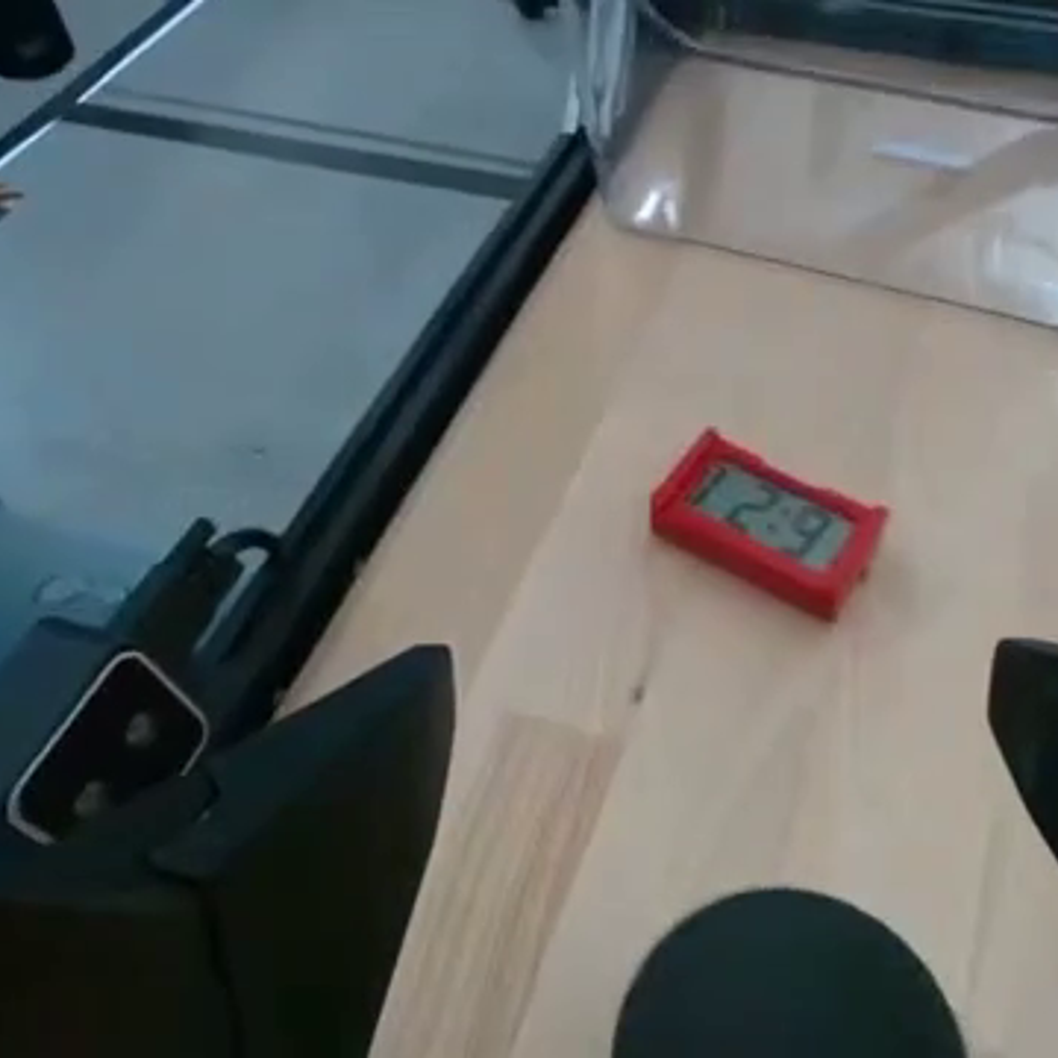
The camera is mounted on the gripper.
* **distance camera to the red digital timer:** 28.8 centimetres
